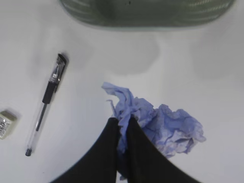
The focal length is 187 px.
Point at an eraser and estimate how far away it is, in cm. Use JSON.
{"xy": [5, 122], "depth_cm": 25.8}
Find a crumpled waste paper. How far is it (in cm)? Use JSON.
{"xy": [164, 126], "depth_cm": 11.4}
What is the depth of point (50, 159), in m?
0.277
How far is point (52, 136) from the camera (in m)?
0.271
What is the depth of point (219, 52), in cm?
24.2
